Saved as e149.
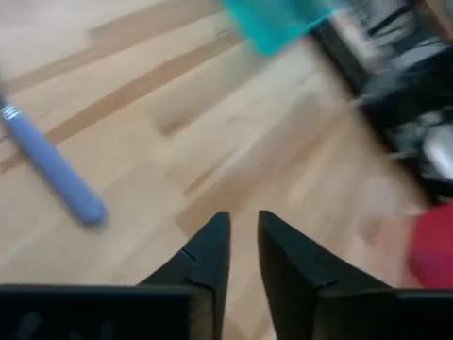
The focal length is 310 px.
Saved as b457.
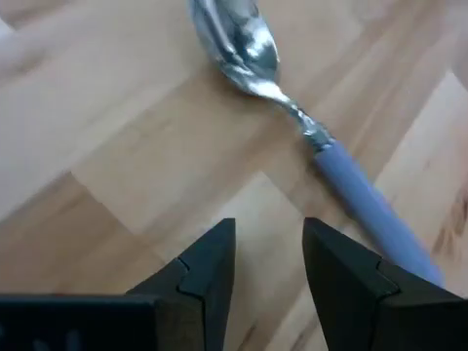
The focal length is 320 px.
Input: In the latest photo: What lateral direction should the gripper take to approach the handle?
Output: right
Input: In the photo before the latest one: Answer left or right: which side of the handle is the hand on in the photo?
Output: right
